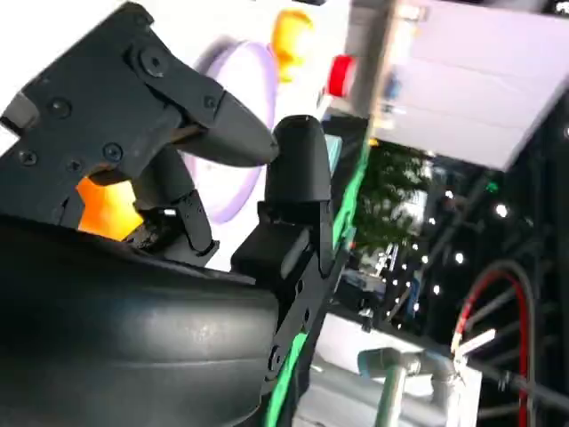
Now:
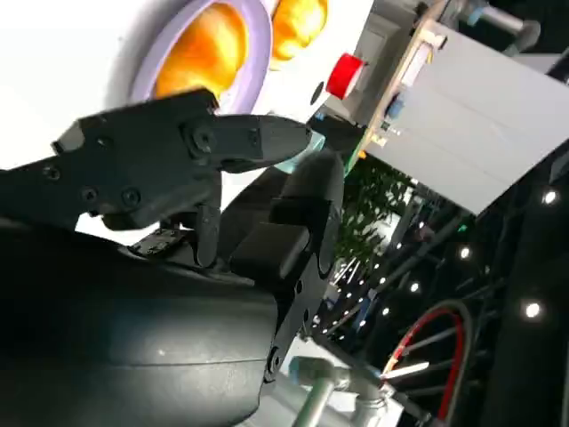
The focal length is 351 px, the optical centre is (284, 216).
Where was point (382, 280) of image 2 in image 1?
[425, 259]
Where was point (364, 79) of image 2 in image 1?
[358, 71]
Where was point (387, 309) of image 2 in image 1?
[437, 286]
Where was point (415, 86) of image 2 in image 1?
[409, 63]
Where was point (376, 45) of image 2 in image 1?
[362, 35]
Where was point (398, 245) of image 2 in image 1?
[432, 221]
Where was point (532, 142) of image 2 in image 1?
[541, 83]
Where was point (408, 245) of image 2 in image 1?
[441, 218]
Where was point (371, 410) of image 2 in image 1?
[448, 388]
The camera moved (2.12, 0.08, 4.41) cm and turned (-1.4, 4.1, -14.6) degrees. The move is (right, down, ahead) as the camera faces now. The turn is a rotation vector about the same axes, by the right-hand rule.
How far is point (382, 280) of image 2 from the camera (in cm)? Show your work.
Same point in image 1: (425, 259)
Lens distortion: small
With the camera's turn undone = (425, 259) rotated by (1.4, -4.1, 14.6) degrees = (383, 280)
Parallax in x = 383 - 382 = 1 px, too small to triangulate
Estimated depth ≈ 518.8 cm
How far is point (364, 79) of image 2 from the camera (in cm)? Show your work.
Same point in image 1: (358, 71)
Lens distortion: small
With the camera's turn undone = (358, 71) rotated by (1.4, -4.1, 14.6) degrees = (368, 83)
Parallax in x = 368 - 364 = 4 px, too small to triangulate
Estimated depth ≈ 236.7 cm
